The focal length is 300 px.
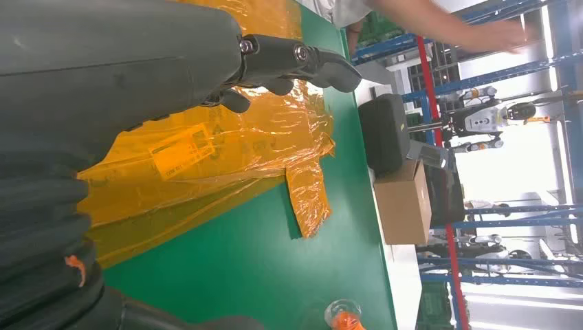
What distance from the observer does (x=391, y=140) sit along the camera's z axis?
2.818 feet

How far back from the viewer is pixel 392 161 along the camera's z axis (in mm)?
867
